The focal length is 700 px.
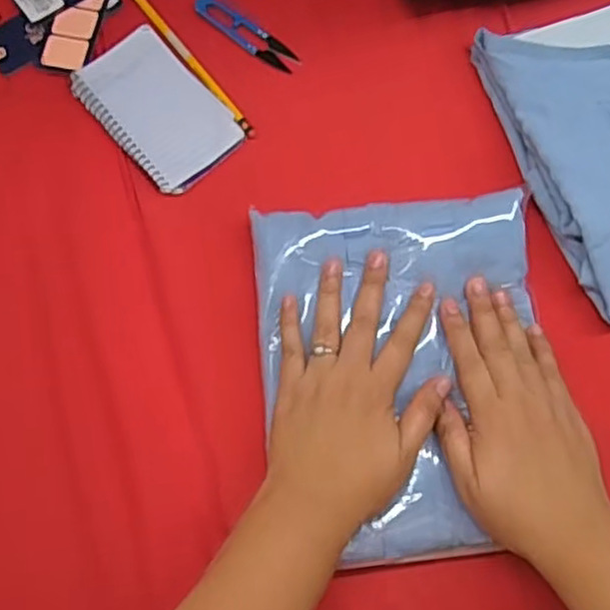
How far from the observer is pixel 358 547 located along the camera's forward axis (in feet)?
1.600

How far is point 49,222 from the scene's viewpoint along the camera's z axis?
0.553 metres

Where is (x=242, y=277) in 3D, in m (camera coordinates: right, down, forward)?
(-0.049, -0.022, 0.541)

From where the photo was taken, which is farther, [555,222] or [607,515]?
[555,222]

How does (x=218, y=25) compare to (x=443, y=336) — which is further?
(x=218, y=25)

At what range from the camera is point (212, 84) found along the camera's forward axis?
57.8 cm

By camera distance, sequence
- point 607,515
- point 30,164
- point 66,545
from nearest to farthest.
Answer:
point 607,515 < point 66,545 < point 30,164

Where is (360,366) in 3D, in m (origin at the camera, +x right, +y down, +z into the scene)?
(0.039, 0.043, 0.496)

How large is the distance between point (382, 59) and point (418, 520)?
0.368 meters

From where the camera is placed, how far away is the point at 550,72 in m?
0.558

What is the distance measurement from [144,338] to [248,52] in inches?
10.23

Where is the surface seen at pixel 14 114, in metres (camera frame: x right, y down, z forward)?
(-0.244, -0.160, 0.573)

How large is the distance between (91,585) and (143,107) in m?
0.367

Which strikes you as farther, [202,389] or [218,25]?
[218,25]

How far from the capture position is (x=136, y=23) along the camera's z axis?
588mm

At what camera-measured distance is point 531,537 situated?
44.6cm

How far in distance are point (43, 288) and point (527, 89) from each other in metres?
0.415

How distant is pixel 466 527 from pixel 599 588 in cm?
9.7

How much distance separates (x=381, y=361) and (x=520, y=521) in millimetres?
134

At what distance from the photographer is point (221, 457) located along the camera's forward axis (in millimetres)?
521

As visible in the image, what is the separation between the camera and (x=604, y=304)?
1.735 ft

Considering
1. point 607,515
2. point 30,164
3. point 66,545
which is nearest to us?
point 607,515

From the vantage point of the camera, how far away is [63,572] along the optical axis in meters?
0.501
